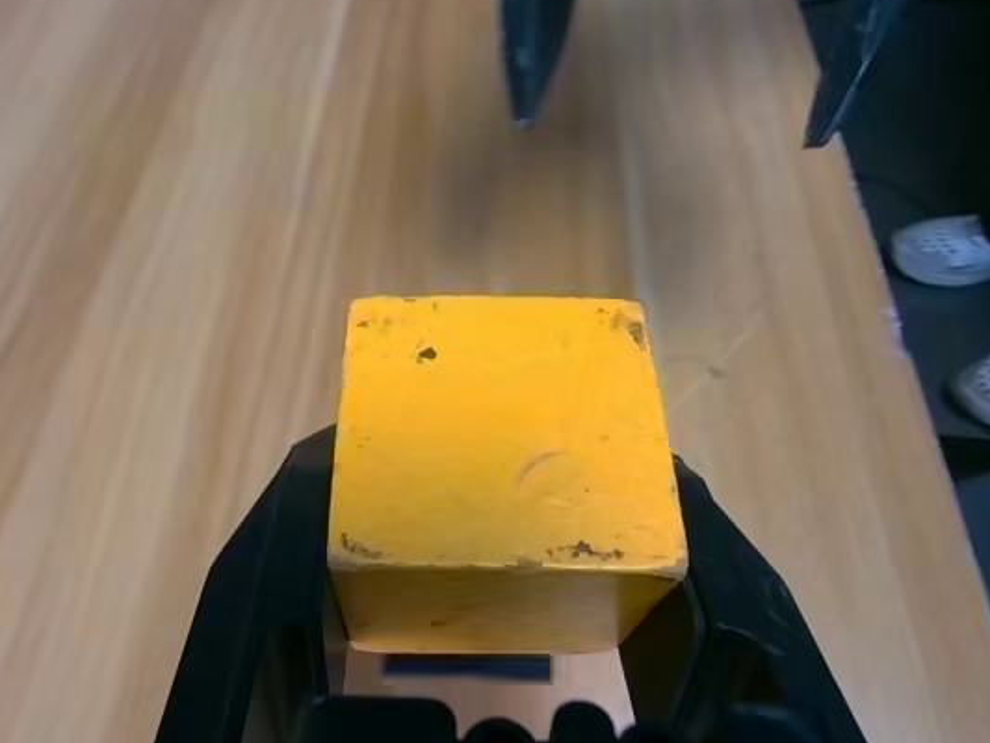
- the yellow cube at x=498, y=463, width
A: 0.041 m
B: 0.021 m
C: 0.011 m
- A
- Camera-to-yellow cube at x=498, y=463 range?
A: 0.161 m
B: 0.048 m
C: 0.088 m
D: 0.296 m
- C
